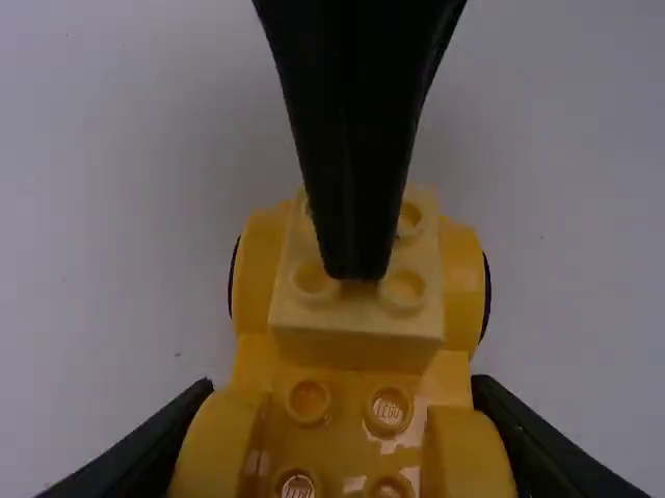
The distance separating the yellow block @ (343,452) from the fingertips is 20 millimetres.
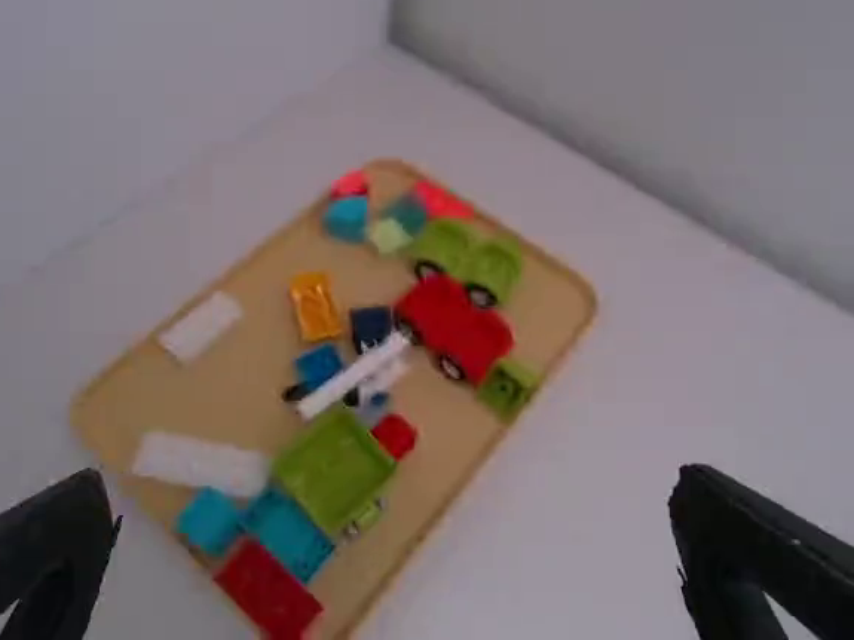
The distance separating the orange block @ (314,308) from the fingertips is 386 millimetres.
